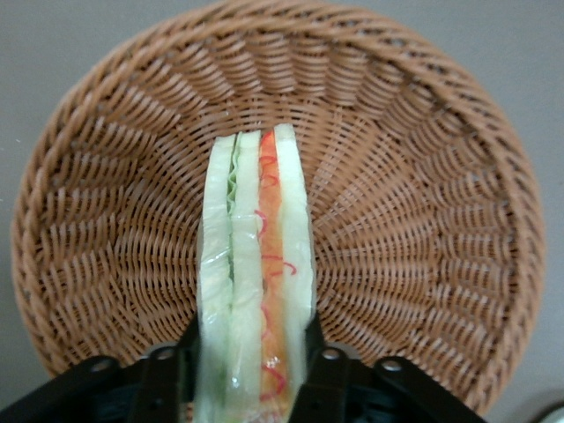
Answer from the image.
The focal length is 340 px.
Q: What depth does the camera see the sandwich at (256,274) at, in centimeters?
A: Estimated at 14.6 cm.
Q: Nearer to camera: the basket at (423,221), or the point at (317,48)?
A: Going with the point at (317,48).
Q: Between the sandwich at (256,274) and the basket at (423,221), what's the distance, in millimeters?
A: It comes to 130 mm.
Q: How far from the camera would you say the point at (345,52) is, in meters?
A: Depth: 0.170 m.
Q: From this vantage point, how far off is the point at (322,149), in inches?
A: Roughly 8.3 in.
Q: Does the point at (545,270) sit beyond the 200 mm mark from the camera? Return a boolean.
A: True
